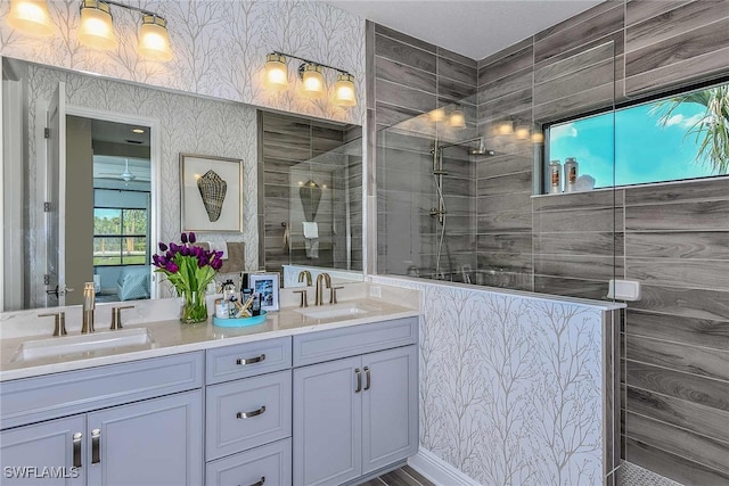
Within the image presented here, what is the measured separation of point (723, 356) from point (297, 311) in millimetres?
2157

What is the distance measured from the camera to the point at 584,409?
4.69 feet

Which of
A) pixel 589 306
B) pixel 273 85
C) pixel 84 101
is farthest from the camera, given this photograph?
pixel 273 85

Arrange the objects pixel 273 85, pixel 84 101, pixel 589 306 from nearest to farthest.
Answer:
1. pixel 589 306
2. pixel 84 101
3. pixel 273 85

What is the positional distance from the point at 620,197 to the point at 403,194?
127 cm

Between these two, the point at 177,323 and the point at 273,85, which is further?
the point at 273,85

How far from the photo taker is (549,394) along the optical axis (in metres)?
1.55

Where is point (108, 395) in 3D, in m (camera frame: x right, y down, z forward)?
(-0.90, 0.54, 1.34)

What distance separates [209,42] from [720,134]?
8.97ft

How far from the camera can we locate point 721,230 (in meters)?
1.86

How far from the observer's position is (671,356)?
2.01 meters

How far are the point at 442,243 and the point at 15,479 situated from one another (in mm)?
2194

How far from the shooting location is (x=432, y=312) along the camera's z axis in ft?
6.86

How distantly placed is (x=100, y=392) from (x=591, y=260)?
6.42 ft

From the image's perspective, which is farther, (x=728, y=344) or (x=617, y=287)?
(x=617, y=287)

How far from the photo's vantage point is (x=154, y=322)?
185 cm

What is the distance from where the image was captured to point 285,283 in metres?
2.29

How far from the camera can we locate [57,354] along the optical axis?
1.49m

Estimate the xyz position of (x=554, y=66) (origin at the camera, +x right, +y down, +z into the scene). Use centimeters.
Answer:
(102, -95, 205)

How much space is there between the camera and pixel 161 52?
1.83 meters

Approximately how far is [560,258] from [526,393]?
611 mm

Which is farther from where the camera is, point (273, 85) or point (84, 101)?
point (273, 85)

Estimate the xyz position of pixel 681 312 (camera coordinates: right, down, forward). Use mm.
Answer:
(1653, 362, 1979)
